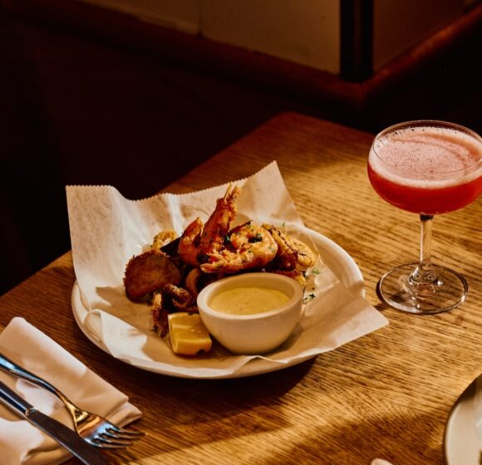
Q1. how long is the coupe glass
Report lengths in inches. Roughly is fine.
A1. 6 in or so.

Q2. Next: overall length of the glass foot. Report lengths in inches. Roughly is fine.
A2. I'd say 3 in.

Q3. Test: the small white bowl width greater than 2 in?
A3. Yes.

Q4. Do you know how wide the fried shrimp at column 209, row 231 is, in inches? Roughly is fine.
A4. My estimate is 1 in.

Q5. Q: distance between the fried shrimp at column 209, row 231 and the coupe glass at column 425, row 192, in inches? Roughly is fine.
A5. Straight line: 7 in.

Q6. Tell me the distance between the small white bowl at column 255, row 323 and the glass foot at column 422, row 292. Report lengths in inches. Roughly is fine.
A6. Around 6 in.

